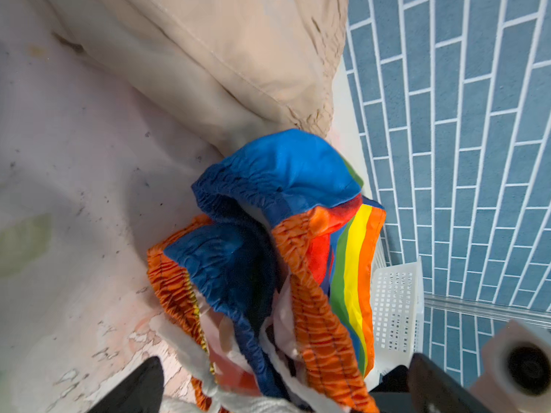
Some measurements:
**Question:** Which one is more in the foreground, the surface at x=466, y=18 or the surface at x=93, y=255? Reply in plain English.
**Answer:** For the surface at x=466, y=18 versus the surface at x=93, y=255, closer to the camera is the surface at x=93, y=255.

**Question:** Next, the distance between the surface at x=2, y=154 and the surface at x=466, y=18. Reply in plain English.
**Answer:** The direct distance between the surface at x=2, y=154 and the surface at x=466, y=18 works out to 49.8 cm.

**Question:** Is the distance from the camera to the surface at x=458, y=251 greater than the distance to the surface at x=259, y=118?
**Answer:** yes

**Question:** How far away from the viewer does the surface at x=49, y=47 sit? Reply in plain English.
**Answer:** The surface at x=49, y=47 appears at a camera distance of 11.5 cm.

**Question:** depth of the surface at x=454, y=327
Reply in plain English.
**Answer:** Along the camera's viewing axis, the surface at x=454, y=327 is 77.9 cm out.

